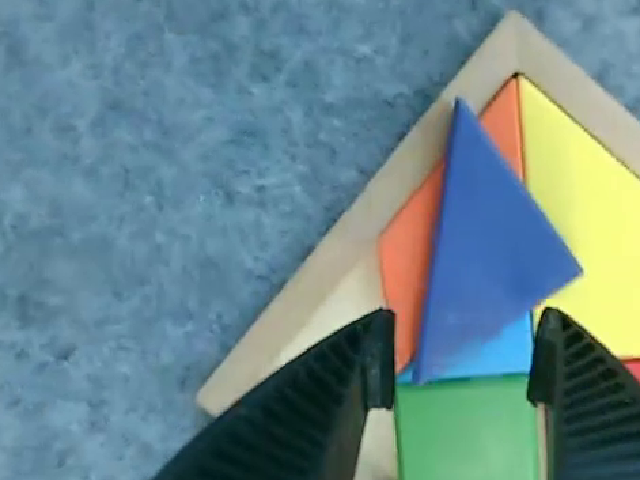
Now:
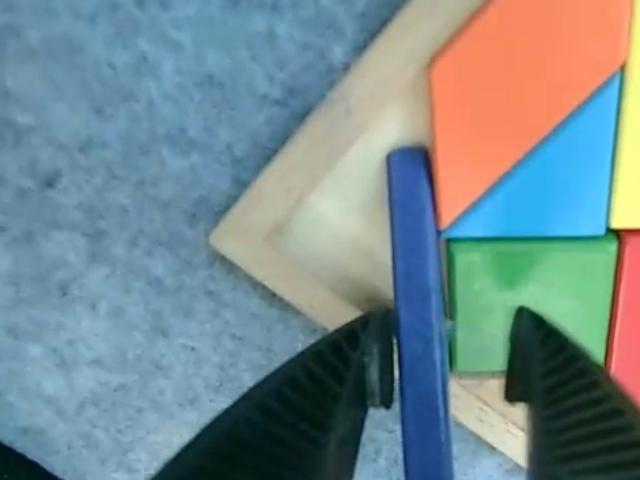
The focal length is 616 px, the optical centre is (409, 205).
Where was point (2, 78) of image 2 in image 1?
[42, 268]
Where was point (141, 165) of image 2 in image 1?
[146, 336]
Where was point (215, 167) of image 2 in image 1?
[207, 335]
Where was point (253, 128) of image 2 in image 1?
[240, 299]
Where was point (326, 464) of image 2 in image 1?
on the gripper
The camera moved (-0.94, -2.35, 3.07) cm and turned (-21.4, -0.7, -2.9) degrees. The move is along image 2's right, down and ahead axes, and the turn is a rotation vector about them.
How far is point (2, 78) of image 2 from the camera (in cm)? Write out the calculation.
In image 1: (42, 268)
Lens distortion: small
Corrected for the turn = (42, 268) rotated by (21.4, 0.7, 2.9) degrees = (42, 14)
Disparity in y = 14 − 78 = -64 px
Pixels from centre = 14 − 205 = -191 px
Depth = (focal length × move down − pixels from centre × move ahead) ÷ disparity = (616 × (-2.35) − (-191) × 3.07) ÷ (-64) = (-1447.6 − (-586.37)) ÷ (-64) = -861.23 ÷ (-64) = 13.5 cm
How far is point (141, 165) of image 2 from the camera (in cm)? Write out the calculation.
In image 1: (146, 336)
Lens distortion: small
Corrected for the turn = (146, 336) rotated by (21.4, 0.7, 2.9) degrees = (156, 90)
Disparity in y = 90 − 165 = -75 px
Pixels from centre = 90 − 205 = -115 px
Depth = (focal length × move down − pixels from centre × move ahead) ÷ disparity = (616 × (-2.35) − (-115) × 3.07) ÷ (-75) = (-1447.6 − (-353.05)) ÷ (-75) = -1094.55 ÷ (-75) = 14.6 cm
